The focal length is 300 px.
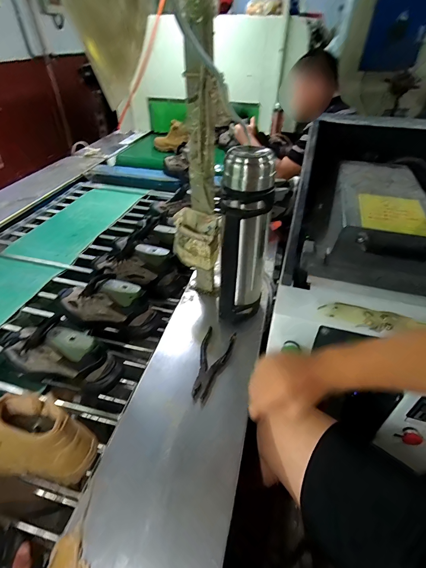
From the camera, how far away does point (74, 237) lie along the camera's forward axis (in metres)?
1.235

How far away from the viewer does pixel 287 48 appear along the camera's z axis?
192.9 cm

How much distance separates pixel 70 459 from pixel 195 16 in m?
0.754

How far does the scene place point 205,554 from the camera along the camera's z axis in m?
0.435

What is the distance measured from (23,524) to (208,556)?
611 mm

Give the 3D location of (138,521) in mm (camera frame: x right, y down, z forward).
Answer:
(-114, 364, 460)

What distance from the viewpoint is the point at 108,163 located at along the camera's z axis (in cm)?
189.7

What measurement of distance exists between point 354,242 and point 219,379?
41.0cm

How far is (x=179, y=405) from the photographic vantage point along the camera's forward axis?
617 mm

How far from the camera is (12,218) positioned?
4.507 feet

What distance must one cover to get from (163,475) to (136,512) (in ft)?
0.209

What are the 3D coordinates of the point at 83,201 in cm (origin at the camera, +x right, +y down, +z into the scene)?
(-62.3, -39.5, 144.0)

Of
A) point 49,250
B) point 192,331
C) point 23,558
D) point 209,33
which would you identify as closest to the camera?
point 23,558

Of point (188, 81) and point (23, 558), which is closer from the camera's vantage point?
point (23, 558)

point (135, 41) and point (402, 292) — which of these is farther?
point (402, 292)

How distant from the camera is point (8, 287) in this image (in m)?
0.942

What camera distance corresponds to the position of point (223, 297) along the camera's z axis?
0.764 metres

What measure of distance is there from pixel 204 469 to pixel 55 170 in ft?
5.665

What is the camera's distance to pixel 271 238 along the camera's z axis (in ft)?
4.107

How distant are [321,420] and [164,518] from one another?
1.095ft

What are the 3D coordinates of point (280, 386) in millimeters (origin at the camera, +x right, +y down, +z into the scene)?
(87, 132, 389)

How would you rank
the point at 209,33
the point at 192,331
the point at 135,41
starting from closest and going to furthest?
the point at 135,41
the point at 209,33
the point at 192,331
